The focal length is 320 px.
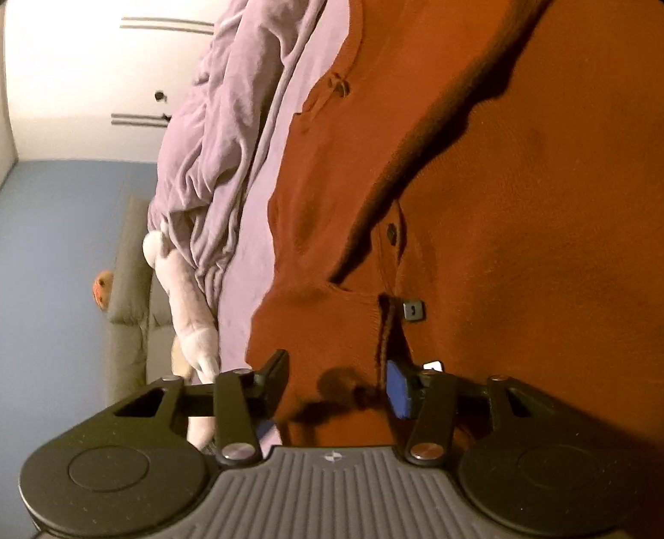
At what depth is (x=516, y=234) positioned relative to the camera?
0.305 ft

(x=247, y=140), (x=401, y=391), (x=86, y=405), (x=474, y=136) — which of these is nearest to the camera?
(x=401, y=391)

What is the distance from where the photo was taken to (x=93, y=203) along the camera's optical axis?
1866 mm

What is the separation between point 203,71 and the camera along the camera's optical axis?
796 mm

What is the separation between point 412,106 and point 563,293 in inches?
4.77

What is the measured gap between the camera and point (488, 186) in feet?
0.347

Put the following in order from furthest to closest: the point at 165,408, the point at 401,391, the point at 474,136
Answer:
1. the point at 474,136
2. the point at 401,391
3. the point at 165,408

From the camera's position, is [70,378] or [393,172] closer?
[393,172]

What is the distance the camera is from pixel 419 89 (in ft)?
0.475

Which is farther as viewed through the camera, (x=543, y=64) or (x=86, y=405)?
(x=86, y=405)

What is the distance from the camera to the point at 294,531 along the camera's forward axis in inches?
1.42

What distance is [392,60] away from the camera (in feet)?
0.584

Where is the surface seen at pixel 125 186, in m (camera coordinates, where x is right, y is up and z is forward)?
(-1.591, 0.656, 2.049)

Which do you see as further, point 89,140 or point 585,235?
point 89,140

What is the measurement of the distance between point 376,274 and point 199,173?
64.6 centimetres

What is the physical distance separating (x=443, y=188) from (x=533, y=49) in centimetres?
7.4

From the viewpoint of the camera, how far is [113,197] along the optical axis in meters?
1.961

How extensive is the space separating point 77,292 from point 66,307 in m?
0.126

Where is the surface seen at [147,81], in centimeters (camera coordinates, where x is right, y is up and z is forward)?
(-126.1, 130.9, 165.1)

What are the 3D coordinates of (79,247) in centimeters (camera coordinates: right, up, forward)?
(-171.4, 17.2, 168.0)

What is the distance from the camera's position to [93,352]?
1443 mm

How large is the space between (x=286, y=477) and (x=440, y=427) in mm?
36

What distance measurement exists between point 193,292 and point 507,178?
1.018 meters
